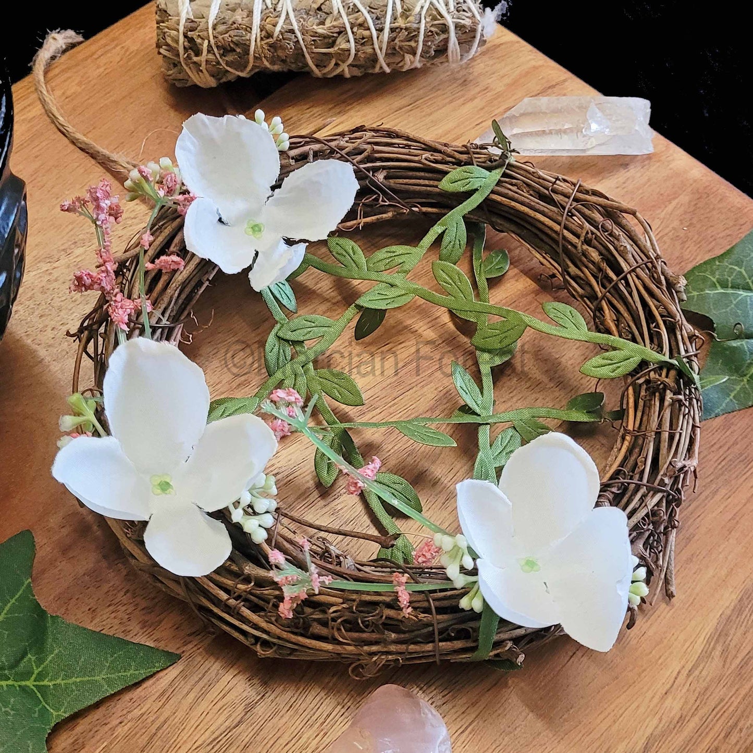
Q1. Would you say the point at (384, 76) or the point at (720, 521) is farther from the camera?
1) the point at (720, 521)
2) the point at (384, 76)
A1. 2)

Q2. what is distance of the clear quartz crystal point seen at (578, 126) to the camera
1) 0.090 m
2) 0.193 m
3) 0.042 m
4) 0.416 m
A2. 4)

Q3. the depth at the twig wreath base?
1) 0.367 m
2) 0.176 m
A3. 1)

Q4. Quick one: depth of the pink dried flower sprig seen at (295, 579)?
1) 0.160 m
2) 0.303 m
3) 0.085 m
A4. 2)

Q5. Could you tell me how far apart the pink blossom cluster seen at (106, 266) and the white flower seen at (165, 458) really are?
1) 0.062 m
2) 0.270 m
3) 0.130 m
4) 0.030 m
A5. 1)

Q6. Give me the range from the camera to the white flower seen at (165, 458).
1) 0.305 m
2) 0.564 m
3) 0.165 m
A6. 1)

